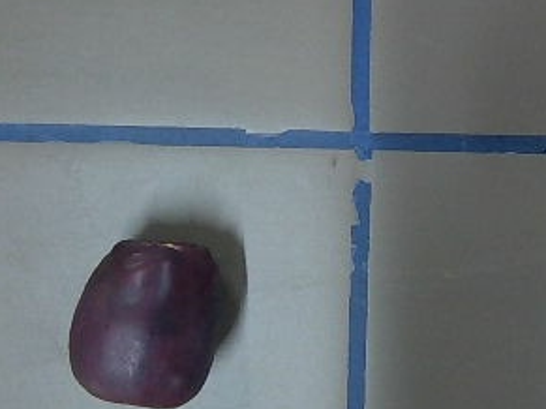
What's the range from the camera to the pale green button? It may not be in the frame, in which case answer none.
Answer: none
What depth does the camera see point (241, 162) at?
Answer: About 477mm
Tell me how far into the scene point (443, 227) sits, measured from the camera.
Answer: About 471mm
